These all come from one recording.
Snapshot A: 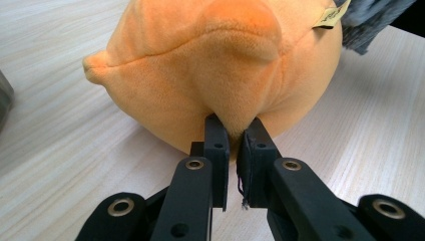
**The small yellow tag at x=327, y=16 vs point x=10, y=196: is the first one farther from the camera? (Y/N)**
N.

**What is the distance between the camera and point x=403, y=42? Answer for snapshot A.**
279 mm.

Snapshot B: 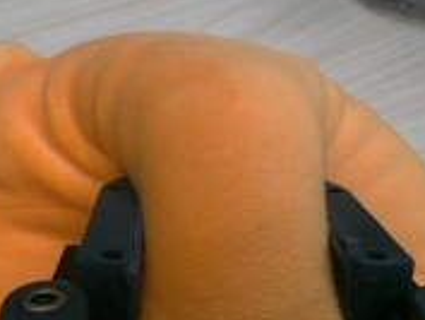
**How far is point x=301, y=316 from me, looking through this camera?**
79 mm.

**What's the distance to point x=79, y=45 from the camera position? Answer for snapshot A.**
218 mm.

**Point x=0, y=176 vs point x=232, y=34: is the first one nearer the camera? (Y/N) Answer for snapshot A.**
N.

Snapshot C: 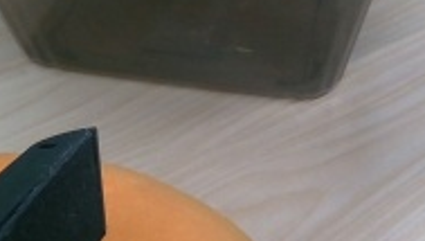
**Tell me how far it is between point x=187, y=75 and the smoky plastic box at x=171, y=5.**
50 mm.

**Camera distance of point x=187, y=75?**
279 mm.

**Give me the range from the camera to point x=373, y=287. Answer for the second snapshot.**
79 mm.

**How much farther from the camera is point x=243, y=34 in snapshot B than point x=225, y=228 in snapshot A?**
149 mm.

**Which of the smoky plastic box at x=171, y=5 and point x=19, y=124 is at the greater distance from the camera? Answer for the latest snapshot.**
Point x=19, y=124.

